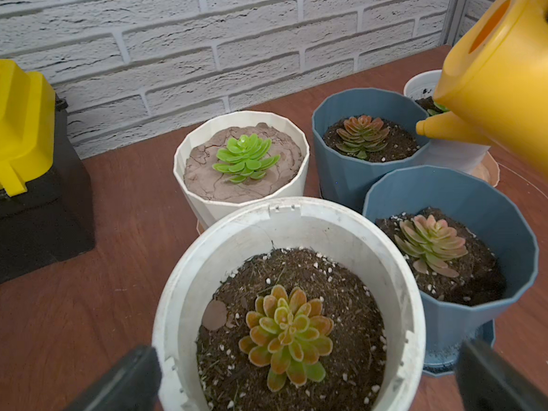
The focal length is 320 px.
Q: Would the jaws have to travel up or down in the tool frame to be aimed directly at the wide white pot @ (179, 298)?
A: down
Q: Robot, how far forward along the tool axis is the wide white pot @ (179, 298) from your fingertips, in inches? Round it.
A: 4 inches
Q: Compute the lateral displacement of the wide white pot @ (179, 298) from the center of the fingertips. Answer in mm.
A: left: 87 millimetres
